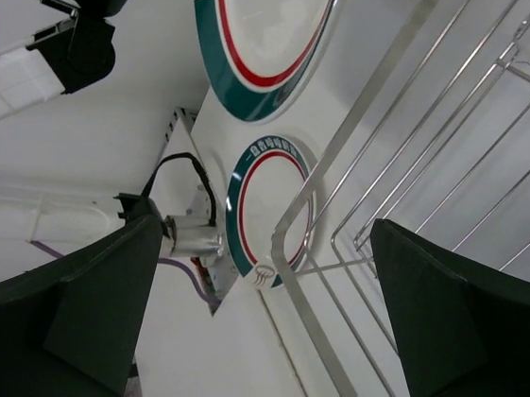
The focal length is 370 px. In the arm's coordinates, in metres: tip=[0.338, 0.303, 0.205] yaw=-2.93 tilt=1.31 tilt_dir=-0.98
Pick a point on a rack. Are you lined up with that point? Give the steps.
Rack: pixel (505, 66)
Spot straight below the gripper: (500, 246)
Error right in the picture ≈ 0.027 m
Error up in the picture ≈ 0.132 m
Picture right, in the arm's axes = (cos(yaw), sin(yaw)) = (cos(-2.93), sin(-2.93)) = (-0.978, -0.210)
Picture up, in the arm's axes = (-sin(yaw), cos(yaw)) = (0.210, -0.978)
Move = error right * picture right + error up * picture up = 0.027 * (-0.978, -0.210) + 0.132 * (0.210, -0.978) = (0.001, -0.135) m
Target = tip + move = (0.338, 0.303) + (0.001, -0.135) = (0.339, 0.168) m
Length of the move = sqrt(0.001^2 + (-0.135)^2) = 0.135 m
Lined up (within 0.02 m)? 0.135 >= 0.02, so no
